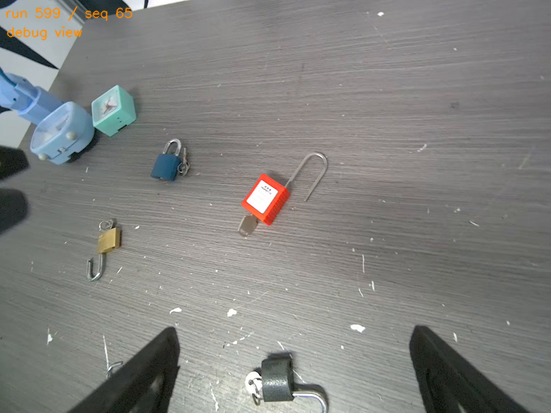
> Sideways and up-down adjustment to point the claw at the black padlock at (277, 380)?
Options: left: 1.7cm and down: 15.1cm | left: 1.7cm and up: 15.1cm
left: 1.7cm and down: 15.1cm
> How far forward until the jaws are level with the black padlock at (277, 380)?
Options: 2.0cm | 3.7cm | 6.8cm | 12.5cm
6.8cm
